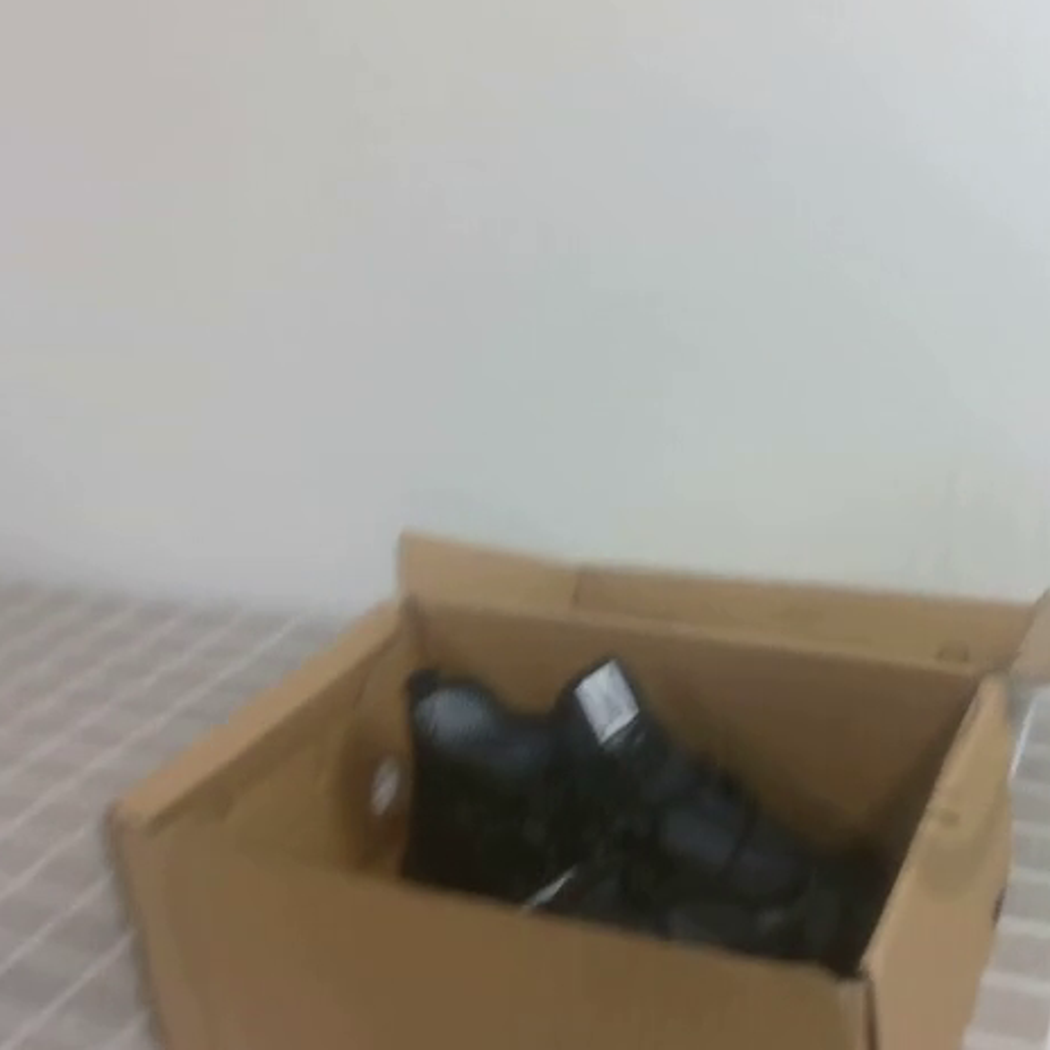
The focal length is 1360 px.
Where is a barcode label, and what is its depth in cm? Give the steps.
Pixel: (605, 693)
Edges: (593, 672), (622, 729)
Apparent span = √((622 - 593)² + (729 - 672)²) = 64 px
Physical span ≈ 2.9 cm
Depth = focal length × physical span / apparent span = 1360 × 2.9 / 64 = 61.6 cm
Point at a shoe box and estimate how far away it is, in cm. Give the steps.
Pixel: (856, 709)
Edges: (130, 792), (1008, 792)
Apparent span = 1008 - 130 = 878 px
Physical span ≈ 36.9 cm
Depth = focal length × physical span / apparent span = 1360 × 36.9 / 878 = 57.2 cm
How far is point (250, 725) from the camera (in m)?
0.61
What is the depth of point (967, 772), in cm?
53.6
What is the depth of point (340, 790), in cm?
65.9
